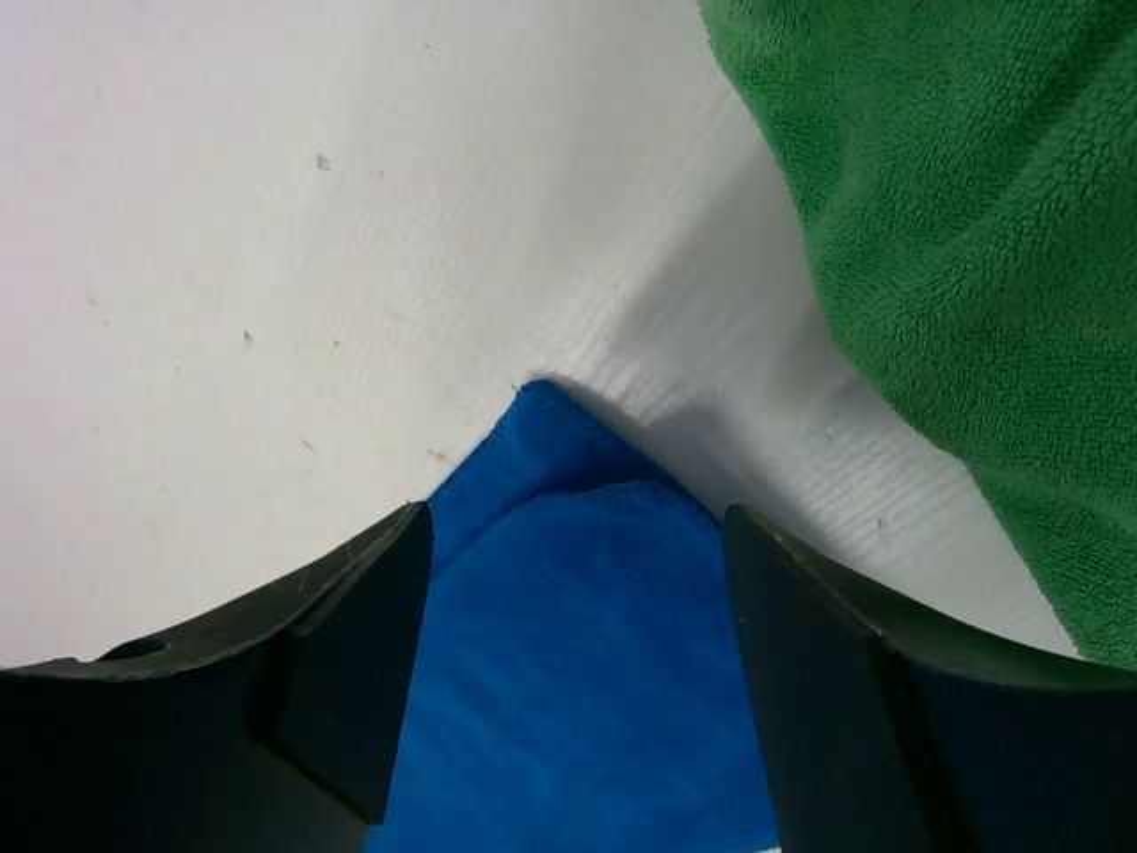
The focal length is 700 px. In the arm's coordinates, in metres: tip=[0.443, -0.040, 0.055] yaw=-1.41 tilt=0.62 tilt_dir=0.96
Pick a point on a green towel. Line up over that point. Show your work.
Green towel: pixel (953, 137)
Going straight down, the gripper lands at: (653, 439)
Gap right in the image ≈ 0.057 m
Gap up in the image ≈ 0.077 m
Image right, in the arm's axes = (cos(yaw), sin(yaw)) = (cos(-1.41), sin(-1.41)) = (0.160, -0.987)
Image up, in the arm's axes = (-sin(yaw), cos(yaw)) = (0.987, 0.160)
Move = gap right × image right + gap up × image up = 0.057 × (0.160, -0.987) + 0.077 × (0.987, 0.160) = (0.085, -0.044) m
Goal = tip + move = (0.443, -0.040) + (0.085, -0.044) = (0.528, -0.084) m
Distance to move = √(0.085² + (-0.044)²) = 0.096 m
Lined up already (within 0.02 m)? 0.096 ≥ 0.02, so no
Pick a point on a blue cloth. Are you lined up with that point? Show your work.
Blue cloth: pixel (578, 709)
Going straight down, the gripper lands at: (653, 439)
Gap right in the image ≈ -0.025 m
Gap up in the image ≈ -0.115 m
Image right, in the arm's axes = (cos(yaw), sin(yaw)) = (cos(-1.41), sin(-1.41)) = (0.160, -0.987)
Image up, in the arm's axes = (-sin(yaw), cos(yaw)) = (0.987, 0.160)
Move = gap right × image right + gap up × image up = -0.025 × (0.160, -0.987) + (-0.115) × (0.987, 0.160) = (-0.118, 0.006) m
Goal = tip + move = (0.443, -0.040) + (-0.118, 0.006) = (0.325, -0.034) m
Distance to move = √((-0.118)² + 0.006²) = 0.118 m
Lined up (within 0.02 m)? 0.118 ≥ 0.02, so no
